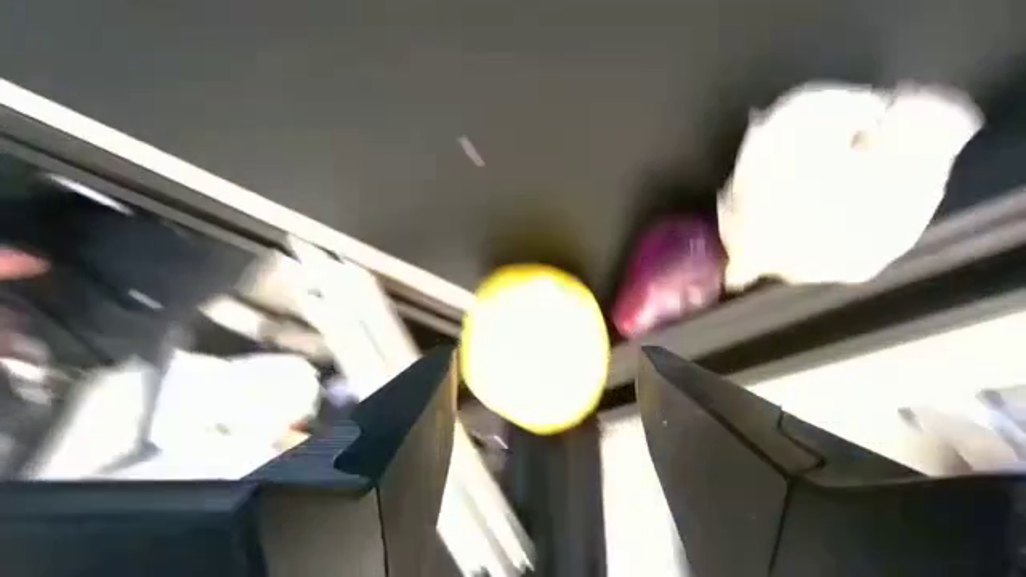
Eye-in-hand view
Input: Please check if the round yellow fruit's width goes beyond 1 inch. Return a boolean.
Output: true
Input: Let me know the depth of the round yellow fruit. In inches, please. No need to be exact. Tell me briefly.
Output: About 7 inches from the camera.
